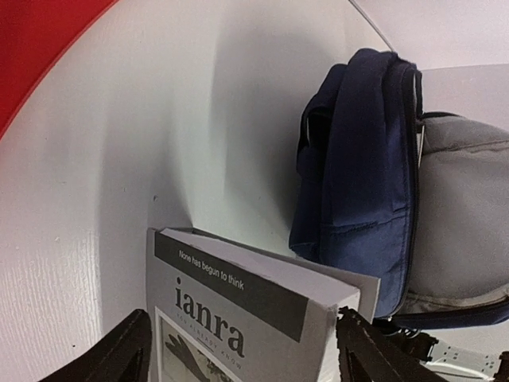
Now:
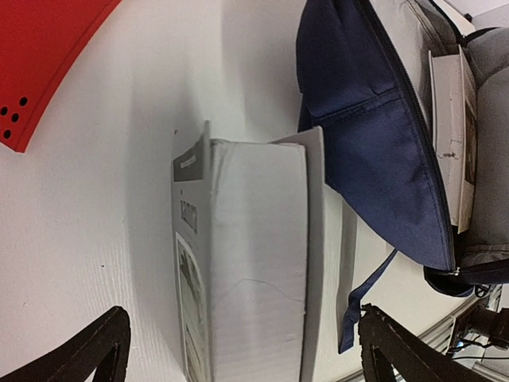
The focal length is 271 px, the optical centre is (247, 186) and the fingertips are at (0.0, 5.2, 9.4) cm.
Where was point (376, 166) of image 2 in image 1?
[366, 263]
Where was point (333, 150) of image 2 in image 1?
[340, 252]
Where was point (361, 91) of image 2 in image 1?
[379, 209]
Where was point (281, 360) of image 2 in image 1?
out of view
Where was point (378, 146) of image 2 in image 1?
[374, 248]
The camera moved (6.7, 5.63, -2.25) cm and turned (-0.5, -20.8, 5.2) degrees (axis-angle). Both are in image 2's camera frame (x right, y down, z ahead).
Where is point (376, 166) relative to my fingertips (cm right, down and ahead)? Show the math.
Same point in image 1: (366, 263)
Lens distortion: significant, but it mostly cancels in the depth
With the camera's turn undone = (366, 263) rotated by (0.5, 20.8, -5.2) degrees = (522, 263)
Disparity in x = 522 - 376 = 146 px
Pixels from centre = 522 - 247 = 275 px
Depth = (focal length * move right - pixels from centre * move ahead) / disparity = (271 * 6.7 - 275 * (-2.25)) / 146 = (1815.7 - (-618.75)) / 146 = 2434.45 / 146 = 16.7 cm
Right of the camera ~ 8.6 cm
Down from the camera ~ -1.3 cm
From the fingertips = (right, down, depth) - fingertips = (8.6, -1.3, 16.7) - (0.0, 5.2, 9.4) = (8.6, -6.5, 7.3) cm
Between the fingers? no
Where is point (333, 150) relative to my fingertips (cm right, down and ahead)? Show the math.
Same point in image 1: (340, 252)
Lens distortion: small
With the camera's turn undone = (340, 252) rotated by (0.5, 20.8, -5.2) degrees = (479, 249)
Disparity in x = 479 - 333 = 146 px
Pixels from centre = 479 - 247 = 232 px
Depth = (focal length * move right - pixels from centre * move ahead) / disparity = (271 * 6.7 - 232 * (-2.25)) / 146 = (1815.7 - (-522)) / 146 = 2337.7 / 146 = 16.0 cm
Right of the camera ~ 5.3 cm
Down from the camera ~ -2.2 cm
From the fingertips = (right, down, depth) - fingertips = (5.3, -2.2, 16.0) - (0.0, 5.2, 9.4) = (5.3, -7.4, 6.6) cm
Between the fingers? no
